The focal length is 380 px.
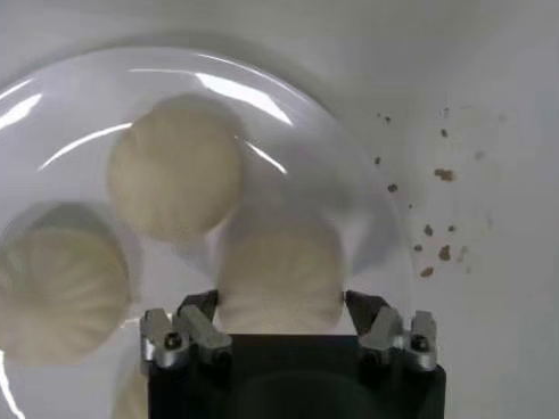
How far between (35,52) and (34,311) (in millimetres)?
169

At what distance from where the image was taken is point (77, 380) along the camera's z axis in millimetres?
238

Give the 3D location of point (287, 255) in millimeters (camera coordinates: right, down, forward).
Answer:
(5, 29, 235)

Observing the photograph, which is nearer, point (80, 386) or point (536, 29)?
point (80, 386)

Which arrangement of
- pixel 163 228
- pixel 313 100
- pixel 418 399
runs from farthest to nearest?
pixel 313 100, pixel 163 228, pixel 418 399

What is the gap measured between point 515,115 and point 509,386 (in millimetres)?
204

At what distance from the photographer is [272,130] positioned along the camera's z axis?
251 mm

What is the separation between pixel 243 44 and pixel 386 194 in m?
0.144

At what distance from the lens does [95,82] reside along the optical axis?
0.231 m

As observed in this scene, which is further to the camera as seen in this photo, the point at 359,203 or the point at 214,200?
the point at 359,203

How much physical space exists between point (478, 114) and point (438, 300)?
142 millimetres

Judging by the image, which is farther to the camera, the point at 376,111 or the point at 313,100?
the point at 376,111

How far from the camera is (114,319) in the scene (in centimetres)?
21.4

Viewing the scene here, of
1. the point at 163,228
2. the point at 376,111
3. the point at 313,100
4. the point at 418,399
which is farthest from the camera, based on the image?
the point at 376,111

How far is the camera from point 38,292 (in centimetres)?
19.5

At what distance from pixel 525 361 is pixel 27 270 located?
0.343 metres

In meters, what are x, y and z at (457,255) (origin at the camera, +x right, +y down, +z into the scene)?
(0.131, 0.034, 0.283)

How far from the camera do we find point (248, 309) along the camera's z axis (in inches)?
9.02

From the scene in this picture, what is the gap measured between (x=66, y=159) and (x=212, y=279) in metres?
0.122

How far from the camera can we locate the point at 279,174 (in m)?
0.257

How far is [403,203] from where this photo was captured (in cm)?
27.8

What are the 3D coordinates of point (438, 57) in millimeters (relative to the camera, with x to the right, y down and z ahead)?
(119, -113, 286)

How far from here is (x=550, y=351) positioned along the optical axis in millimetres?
291
